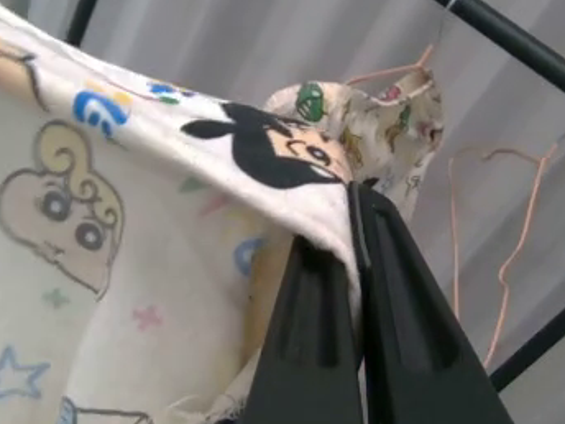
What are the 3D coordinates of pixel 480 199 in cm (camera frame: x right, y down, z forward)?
(44.0, -2.8, 116.6)

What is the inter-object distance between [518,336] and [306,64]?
0.807m

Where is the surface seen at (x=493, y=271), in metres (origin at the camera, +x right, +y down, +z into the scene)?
(0.484, 0.137, 1.199)

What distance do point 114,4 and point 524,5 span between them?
1041mm

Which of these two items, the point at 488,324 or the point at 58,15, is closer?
the point at 488,324

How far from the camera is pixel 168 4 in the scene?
54.38 inches

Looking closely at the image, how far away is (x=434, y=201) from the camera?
3.974 ft

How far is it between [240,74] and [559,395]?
1.095 m

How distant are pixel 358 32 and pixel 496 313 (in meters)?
0.723

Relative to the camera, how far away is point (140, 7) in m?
1.422

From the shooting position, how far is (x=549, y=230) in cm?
112.4

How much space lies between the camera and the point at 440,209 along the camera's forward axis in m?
1.213

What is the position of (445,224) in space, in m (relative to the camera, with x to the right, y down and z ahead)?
(0.377, 0.028, 1.216)

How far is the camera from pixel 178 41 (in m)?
1.395

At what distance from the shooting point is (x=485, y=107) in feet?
3.600

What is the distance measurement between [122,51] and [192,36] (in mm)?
243

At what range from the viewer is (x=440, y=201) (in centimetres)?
120.7

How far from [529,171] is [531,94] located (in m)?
0.162

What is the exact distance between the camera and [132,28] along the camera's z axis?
145.7cm
